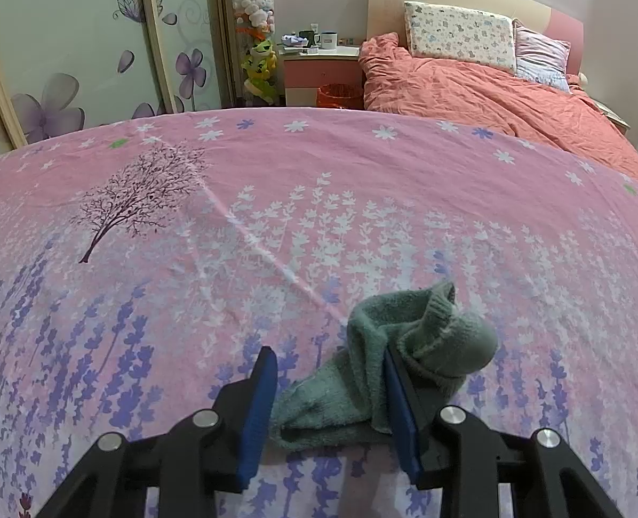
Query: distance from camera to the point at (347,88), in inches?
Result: Approximately 63.2in
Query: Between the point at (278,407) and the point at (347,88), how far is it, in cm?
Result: Approximately 179.8cm
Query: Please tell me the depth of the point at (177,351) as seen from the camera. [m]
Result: Approximately 0.130m
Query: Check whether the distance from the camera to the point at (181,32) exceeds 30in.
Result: Yes
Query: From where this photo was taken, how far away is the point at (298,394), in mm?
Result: Approximately 107mm
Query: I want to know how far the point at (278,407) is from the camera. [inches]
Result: Approximately 4.1in
